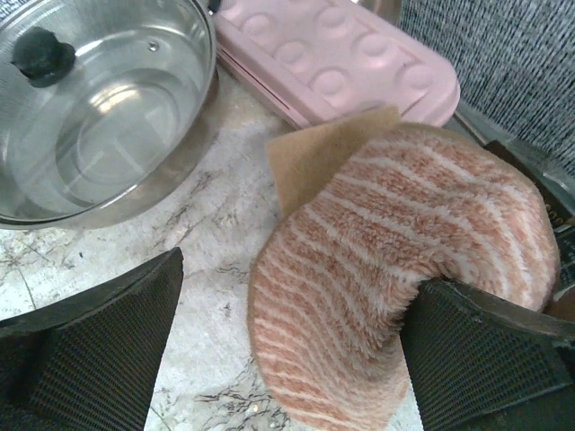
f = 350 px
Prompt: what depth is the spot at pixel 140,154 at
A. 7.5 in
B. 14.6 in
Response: B

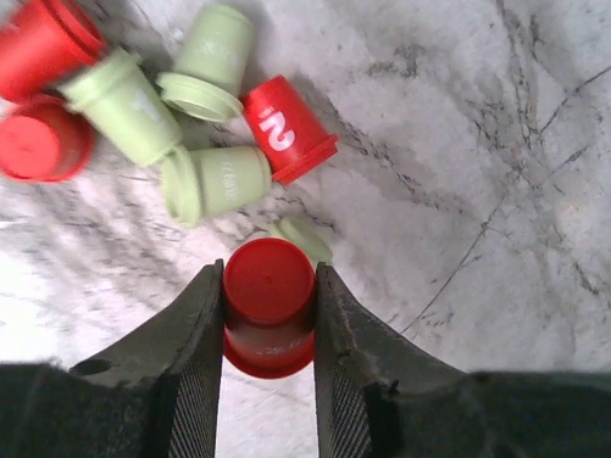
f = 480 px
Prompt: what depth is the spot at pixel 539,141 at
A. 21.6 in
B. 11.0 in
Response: B

